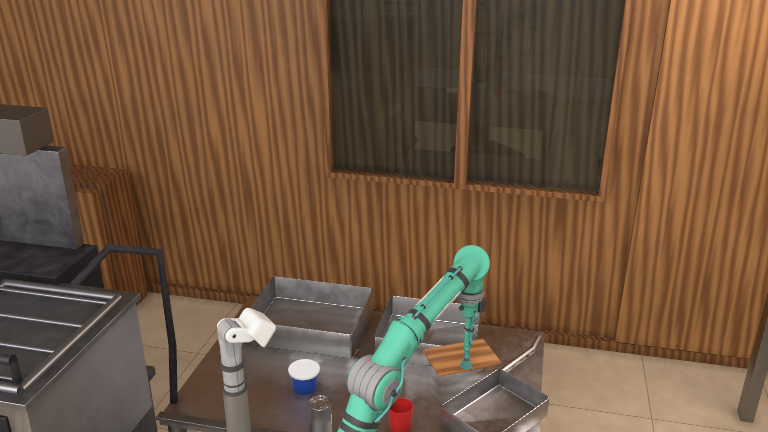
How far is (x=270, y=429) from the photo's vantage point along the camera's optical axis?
2185 mm

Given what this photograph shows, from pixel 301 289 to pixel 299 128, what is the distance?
1410 mm

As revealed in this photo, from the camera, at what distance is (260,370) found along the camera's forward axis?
246.5cm

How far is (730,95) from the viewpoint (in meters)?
3.43

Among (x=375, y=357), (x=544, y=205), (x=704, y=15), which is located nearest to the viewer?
(x=375, y=357)

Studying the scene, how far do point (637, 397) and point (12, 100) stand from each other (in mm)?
3887

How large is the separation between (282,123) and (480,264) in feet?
8.07

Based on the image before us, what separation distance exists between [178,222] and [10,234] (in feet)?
7.52

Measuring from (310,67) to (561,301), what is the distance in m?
1.88

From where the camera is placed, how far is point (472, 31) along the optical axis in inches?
137.36

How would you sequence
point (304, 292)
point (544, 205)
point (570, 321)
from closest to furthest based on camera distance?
point (304, 292) < point (544, 205) < point (570, 321)

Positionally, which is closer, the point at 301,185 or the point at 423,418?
the point at 423,418

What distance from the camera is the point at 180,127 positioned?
4.18 meters

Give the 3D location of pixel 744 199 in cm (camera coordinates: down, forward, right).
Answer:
(-8.1, 361.1, 176.9)

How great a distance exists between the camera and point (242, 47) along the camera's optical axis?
12.779ft

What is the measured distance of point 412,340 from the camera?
1655 mm

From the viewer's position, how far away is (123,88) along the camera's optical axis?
4.15 meters

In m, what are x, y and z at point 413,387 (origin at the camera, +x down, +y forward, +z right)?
(0.556, 2.387, 0.096)

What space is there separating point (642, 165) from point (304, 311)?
1929 millimetres

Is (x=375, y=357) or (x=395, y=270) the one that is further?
(x=395, y=270)

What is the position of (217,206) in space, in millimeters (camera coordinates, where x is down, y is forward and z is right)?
(-56, 4339, -982)

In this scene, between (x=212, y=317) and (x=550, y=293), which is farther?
(x=212, y=317)

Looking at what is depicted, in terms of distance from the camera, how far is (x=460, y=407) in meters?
2.28
